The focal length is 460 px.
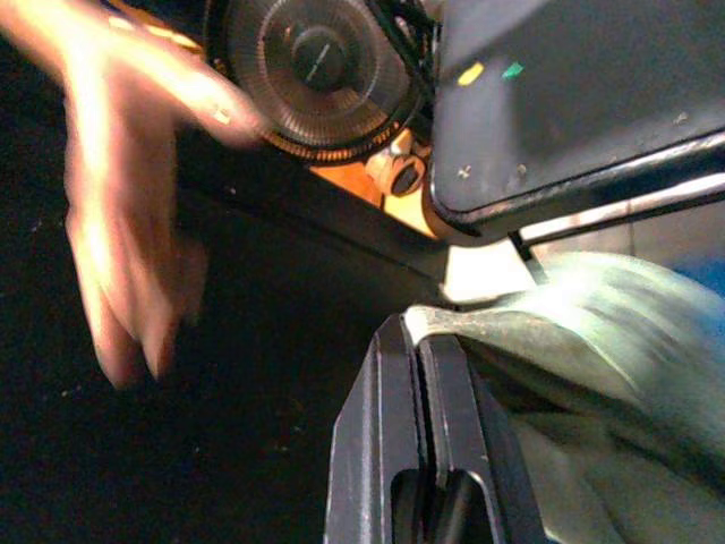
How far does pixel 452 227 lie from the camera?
19.93 inches

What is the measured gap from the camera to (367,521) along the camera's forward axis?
0.063 meters

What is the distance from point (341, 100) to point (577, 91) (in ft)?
1.412

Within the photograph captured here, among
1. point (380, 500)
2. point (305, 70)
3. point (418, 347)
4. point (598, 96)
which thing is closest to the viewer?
point (380, 500)

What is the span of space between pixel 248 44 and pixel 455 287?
64.8cm

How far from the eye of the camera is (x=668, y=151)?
0.342 meters

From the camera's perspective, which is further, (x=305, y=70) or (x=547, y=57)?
(x=305, y=70)

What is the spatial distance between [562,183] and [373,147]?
448 mm

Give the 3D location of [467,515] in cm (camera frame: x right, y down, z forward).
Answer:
(1.5, 3.5, 6.4)

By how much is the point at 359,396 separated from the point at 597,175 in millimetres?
372

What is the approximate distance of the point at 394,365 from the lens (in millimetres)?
85

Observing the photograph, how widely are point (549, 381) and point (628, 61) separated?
1.290 feet

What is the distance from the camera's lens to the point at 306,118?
776 millimetres

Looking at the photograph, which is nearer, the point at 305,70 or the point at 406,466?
the point at 406,466

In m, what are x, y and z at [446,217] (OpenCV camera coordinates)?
(0.093, -0.055, 0.509)

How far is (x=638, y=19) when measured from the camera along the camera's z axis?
0.396m

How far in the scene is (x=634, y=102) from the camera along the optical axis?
14.60 inches

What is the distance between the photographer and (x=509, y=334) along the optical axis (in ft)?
0.344

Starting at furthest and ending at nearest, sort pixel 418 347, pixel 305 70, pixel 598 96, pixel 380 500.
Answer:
pixel 305 70 > pixel 598 96 > pixel 418 347 > pixel 380 500

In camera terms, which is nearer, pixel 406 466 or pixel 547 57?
pixel 406 466

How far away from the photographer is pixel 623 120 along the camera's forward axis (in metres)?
0.373

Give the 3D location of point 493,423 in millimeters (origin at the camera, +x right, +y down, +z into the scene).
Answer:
(21, 25, 72)

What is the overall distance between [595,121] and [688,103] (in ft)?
0.222
